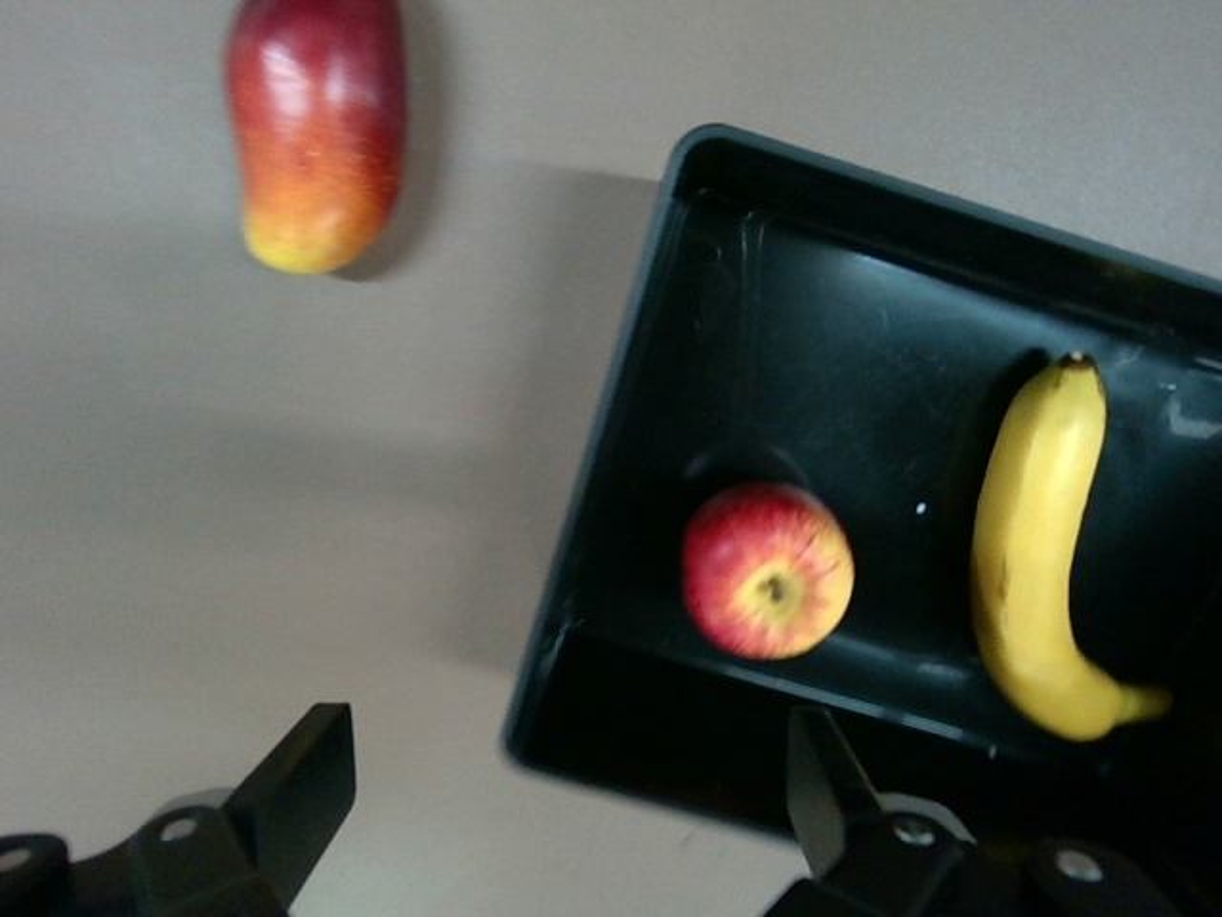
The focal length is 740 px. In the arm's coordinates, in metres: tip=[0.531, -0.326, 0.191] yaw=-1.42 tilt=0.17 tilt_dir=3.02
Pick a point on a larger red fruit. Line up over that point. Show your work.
Larger red fruit: pixel (316, 67)
Where the gripper would land: (614, 489)
Offset right in the picture ≈ -0.100 m
Offset up in the picture ≈ 0.174 m
Picture right, in the arm's axes = (cos(yaw), sin(yaw)) = (cos(-1.42), sin(-1.42)) = (0.150, -0.989)
Picture up, in the arm's axes = (-sin(yaw), cos(yaw)) = (0.989, 0.150)
Move = offset right · picture right + offset up · picture up = -0.100 · (0.150, -0.989) + 0.174 · (0.989, 0.150) = (0.157, 0.125) m
Target = tip + move = (0.531, -0.326) + (0.157, 0.125) = (0.688, -0.201) m
Distance to move = √(0.157² + 0.125²) = 0.201 m
Lined up before moving (within 0.02 m)? 0.201 ≥ 0.02, so no
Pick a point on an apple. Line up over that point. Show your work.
Apple: pixel (766, 549)
Where the gripper would land: (614, 489)
Offset right in the picture ≈ 0.063 m
Offset up in the picture ≈ -0.006 m
Picture right, in the arm's axes = (cos(yaw), sin(yaw)) = (cos(-1.42), sin(-1.42)) = (0.150, -0.989)
Picture up, in the arm's axes = (-sin(yaw), cos(yaw)) = (0.989, 0.150)
Move = offset right · picture right + offset up · picture up = 0.063 · (0.150, -0.989) + (-0.006) · (0.989, 0.150) = (0.004, -0.063) m
Target = tip + move = (0.531, -0.326) + (0.004, -0.063) = (0.535, -0.389) m
Distance to move = √(0.004² + (-0.063)²) = 0.063 m
Lined up before moving (within 0.02 m)? 0.063 ≥ 0.02, so no
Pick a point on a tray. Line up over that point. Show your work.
Tray: pixel (837, 325)
Where the gripper would land: (614, 489)
Offset right in the picture ≈ 0.102 m
Offset up in the picture ≈ 0.077 m
Picture right, in the arm's axes = (cos(yaw), sin(yaw)) = (cos(-1.42), sin(-1.42)) = (0.150, -0.989)
Picture up, in the arm's axes = (-sin(yaw), cos(yaw)) = (0.989, 0.150)
Move = offset right · picture right + offset up · picture up = 0.102 · (0.150, -0.989) + 0.077 · (0.989, 0.150) = (0.091, -0.089) m
Target = tip + move = (0.531, -0.326) + (0.091, -0.089) = (0.622, -0.415) m
Distance to move = √(0.091² + (-0.089)²) = 0.127 m
Lined up before moving (within 0.02 m)? 0.127 ≥ 0.02, so no
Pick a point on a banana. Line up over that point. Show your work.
Banana: pixel (1051, 440)
Where the gripper would land: (614, 489)
Offset right in the picture ≈ 0.184 m
Offset up in the picture ≈ 0.032 m
Picture right, in the arm's axes = (cos(yaw), sin(yaw)) = (cos(-1.42), sin(-1.42)) = (0.150, -0.989)
Picture up, in the arm's axes = (-sin(yaw), cos(yaw)) = (0.989, 0.150)
Move = offset right · picture right + offset up · picture up = 0.184 · (0.150, -0.989) + 0.032 · (0.989, 0.150) = (0.059, -0.177) m
Target = tip + move = (0.531, -0.326) + (0.059, -0.177) = (0.590, -0.503) m
Distance to move = √(0.059² + (-0.177)²) = 0.187 m
Lined up before moving (within 0.02 m)? 0.187 ≥ 0.02, so no
